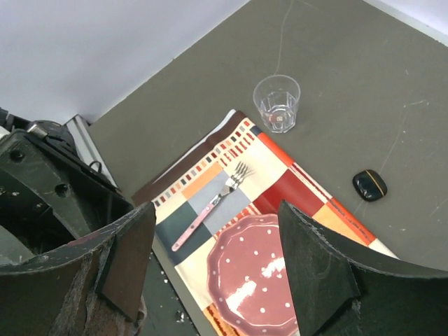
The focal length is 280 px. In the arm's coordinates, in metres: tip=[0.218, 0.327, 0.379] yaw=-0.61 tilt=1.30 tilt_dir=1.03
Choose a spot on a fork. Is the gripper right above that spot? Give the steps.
Fork: at (234, 181)
Where the gripper would land: (269, 265)
Error right in the picture ≈ -0.060 m
Error up in the picture ≈ 0.159 m
Picture right, in the arm's axes = (cos(yaw), sin(yaw)) = (cos(-0.61), sin(-0.61)) = (0.820, -0.573)
Picture up, in the arm's axes = (-sin(yaw), cos(yaw)) = (0.573, 0.820)
Move = error right * picture right + error up * picture up = -0.060 * (0.820, -0.573) + 0.159 * (0.573, 0.820) = (0.042, 0.165) m
Goal = tip + move = (0.218, 0.327) + (0.042, 0.165) = (0.260, 0.492) m
Distance to move = sqrt(0.042^2 + 0.165^2) = 0.170 m
Lined up (within 0.02 m)? 0.170 >= 0.02, so no
